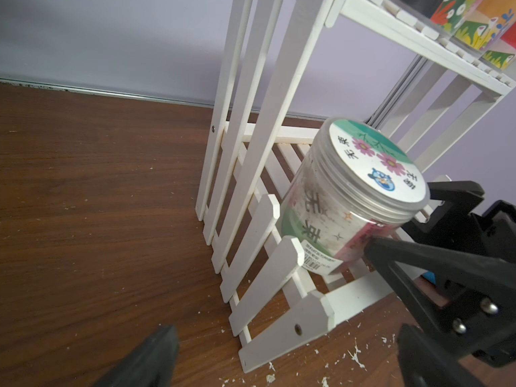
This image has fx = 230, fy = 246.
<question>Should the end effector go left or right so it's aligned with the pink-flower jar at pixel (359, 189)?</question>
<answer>Right</answer>
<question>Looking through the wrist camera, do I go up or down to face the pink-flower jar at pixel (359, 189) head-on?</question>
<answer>Up</answer>
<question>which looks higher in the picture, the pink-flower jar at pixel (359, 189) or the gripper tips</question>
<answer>The pink-flower jar at pixel (359, 189)</answer>
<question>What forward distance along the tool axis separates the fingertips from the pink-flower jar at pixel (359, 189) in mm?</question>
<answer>59 millimetres</answer>
